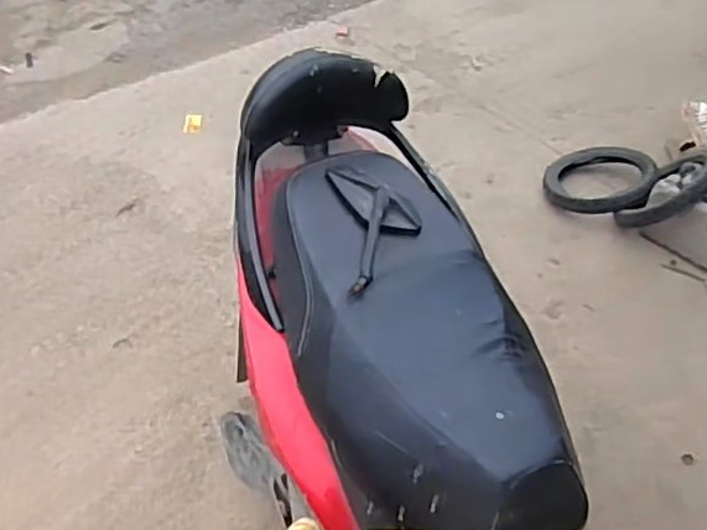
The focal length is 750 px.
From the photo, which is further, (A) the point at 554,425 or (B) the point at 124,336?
(B) the point at 124,336

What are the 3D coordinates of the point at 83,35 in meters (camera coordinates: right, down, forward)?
(-0.874, -0.746, 2.413)

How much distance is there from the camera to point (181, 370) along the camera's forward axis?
1.626 metres

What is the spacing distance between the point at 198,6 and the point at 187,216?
0.965 meters

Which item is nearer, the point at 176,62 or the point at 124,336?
the point at 124,336

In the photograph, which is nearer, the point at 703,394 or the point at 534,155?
the point at 703,394

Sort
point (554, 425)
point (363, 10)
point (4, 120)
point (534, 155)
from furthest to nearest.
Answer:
point (363, 10)
point (4, 120)
point (534, 155)
point (554, 425)

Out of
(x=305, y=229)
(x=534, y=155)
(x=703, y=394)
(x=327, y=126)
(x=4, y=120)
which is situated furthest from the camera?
(x=4, y=120)

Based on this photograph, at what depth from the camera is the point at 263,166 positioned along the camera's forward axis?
1137 mm

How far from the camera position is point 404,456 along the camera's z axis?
0.890 metres

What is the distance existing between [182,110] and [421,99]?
0.686 metres

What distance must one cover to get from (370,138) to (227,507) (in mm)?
744

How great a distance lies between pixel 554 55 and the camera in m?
2.109

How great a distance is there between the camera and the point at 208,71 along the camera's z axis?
226.0 cm

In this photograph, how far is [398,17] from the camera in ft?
7.695

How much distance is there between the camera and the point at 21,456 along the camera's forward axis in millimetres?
1512

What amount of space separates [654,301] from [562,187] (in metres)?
0.381

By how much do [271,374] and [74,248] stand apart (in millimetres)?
1012

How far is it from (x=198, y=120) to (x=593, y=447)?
4.373 ft

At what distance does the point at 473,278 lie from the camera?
100.2cm

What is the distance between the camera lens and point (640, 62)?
6.729 feet

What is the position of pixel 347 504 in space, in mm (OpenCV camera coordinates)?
(-8, 312, 1000)

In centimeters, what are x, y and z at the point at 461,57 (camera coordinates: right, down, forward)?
(31.3, -60.3, 213.7)
